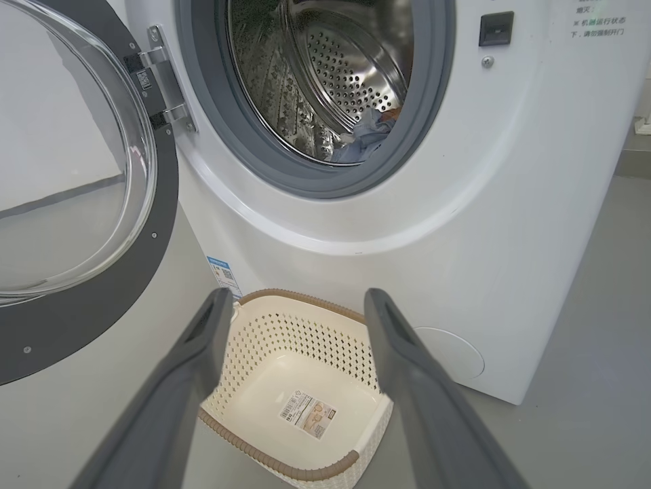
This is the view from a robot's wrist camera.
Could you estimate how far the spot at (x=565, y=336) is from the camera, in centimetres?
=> 55.5
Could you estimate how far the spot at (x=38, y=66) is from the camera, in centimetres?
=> 31.5
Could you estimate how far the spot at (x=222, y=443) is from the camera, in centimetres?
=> 47.4
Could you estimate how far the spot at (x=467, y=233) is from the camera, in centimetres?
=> 34.3
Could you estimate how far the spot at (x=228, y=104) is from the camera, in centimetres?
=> 44.3
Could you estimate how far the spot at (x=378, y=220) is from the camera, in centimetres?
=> 41.0
